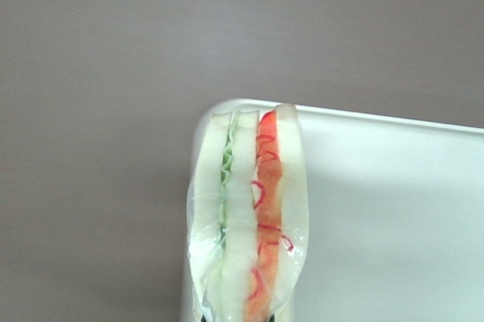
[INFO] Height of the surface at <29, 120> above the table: 0.0 centimetres
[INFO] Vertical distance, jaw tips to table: 14.6 centimetres
